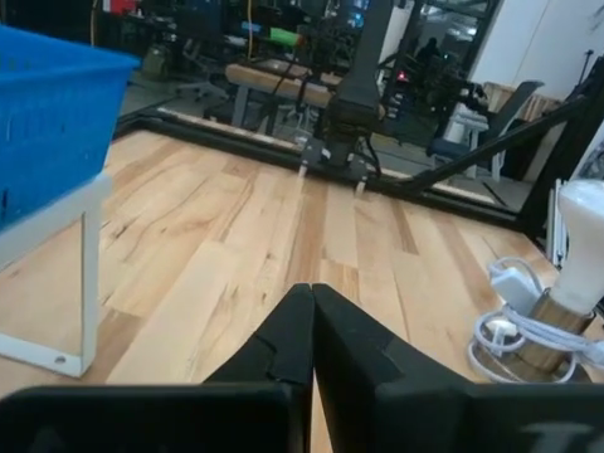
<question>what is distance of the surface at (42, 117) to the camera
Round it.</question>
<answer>14 cm</answer>
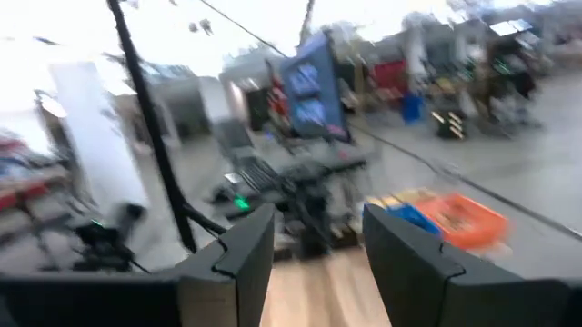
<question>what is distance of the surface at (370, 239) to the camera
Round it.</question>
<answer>10 cm</answer>
